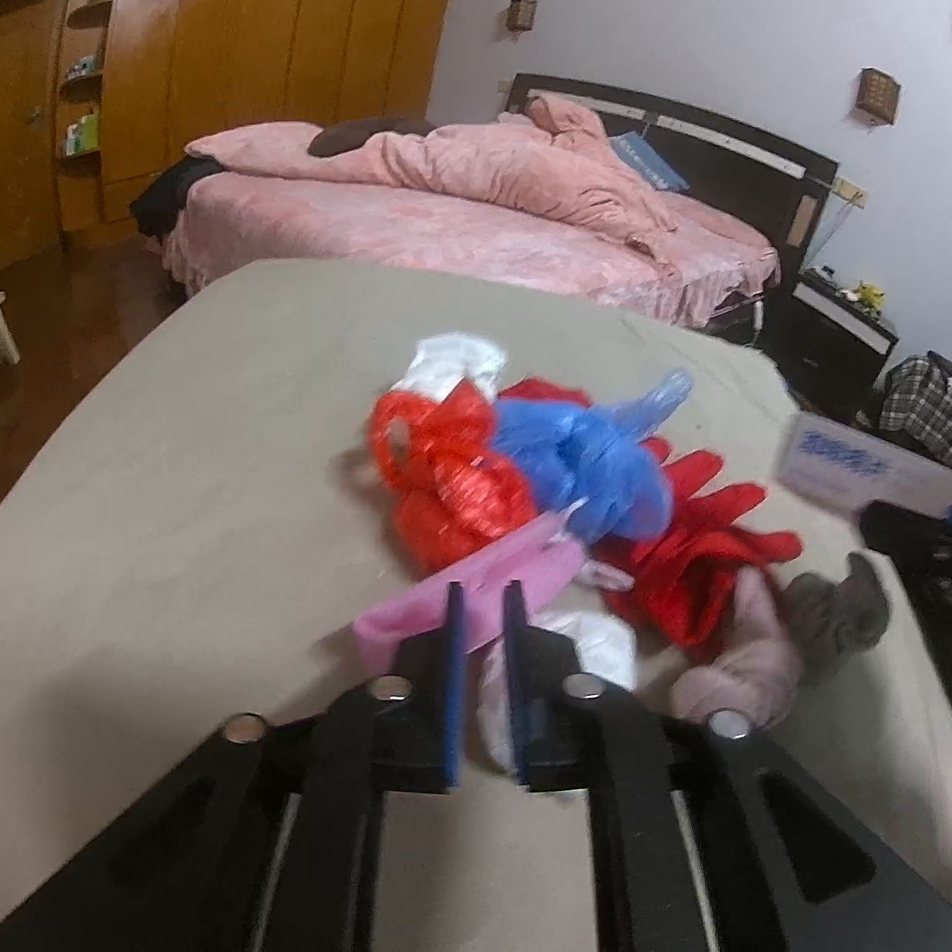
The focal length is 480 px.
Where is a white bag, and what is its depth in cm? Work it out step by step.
Pixel: (450, 364)
Opposite edges: (413, 356), (499, 380)
Apparent size = √((499 − 413)² + (380 − 356)²) = 89 px
Actual size ≈ 4.7 cm
Distance from the camera = focal length × actual size / apparent size = 480 × 4.7 / 89 = 25.3 cm
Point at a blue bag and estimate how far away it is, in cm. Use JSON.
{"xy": [582, 464], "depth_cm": 20.0}
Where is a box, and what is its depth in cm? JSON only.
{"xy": [869, 464], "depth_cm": 13.8}
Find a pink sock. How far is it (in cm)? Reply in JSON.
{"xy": [746, 674], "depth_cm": 13.5}
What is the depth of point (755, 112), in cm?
146.6
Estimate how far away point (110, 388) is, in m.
0.241
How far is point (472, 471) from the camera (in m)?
0.177
